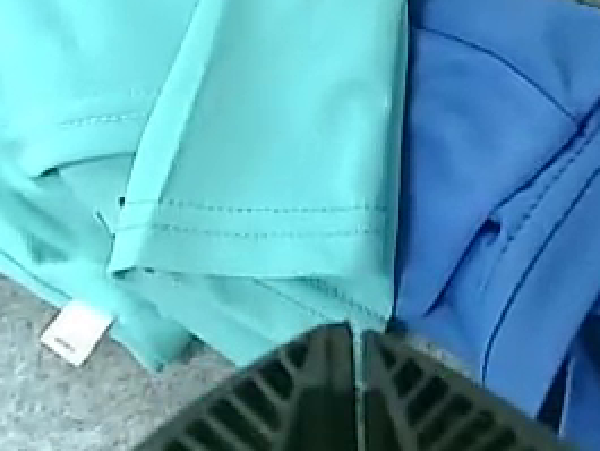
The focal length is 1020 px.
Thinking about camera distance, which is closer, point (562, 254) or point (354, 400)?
point (354, 400)

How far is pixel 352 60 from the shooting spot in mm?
259

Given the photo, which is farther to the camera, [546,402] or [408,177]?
[408,177]

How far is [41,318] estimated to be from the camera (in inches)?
13.09

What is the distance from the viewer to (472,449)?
10.4cm

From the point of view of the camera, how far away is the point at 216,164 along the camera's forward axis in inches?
10.31

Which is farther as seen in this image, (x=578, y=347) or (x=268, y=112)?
(x=268, y=112)

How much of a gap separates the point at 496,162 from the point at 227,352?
86 millimetres

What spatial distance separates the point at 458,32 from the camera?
260mm

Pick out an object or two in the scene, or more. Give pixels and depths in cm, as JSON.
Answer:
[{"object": "teal shirt", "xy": [143, 69], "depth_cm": 27.7}]

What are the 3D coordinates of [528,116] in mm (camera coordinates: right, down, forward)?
(56, -27, 246)

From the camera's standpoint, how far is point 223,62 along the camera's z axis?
0.871 ft

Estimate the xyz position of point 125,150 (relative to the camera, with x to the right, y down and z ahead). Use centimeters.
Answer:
(-4.6, -2.0, 27.5)

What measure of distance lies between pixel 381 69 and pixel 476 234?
4.8 centimetres

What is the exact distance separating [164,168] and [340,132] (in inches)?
1.78

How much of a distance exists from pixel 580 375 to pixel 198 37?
129 mm

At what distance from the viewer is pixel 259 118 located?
0.262 metres

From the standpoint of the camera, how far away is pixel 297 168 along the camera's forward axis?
0.259 metres
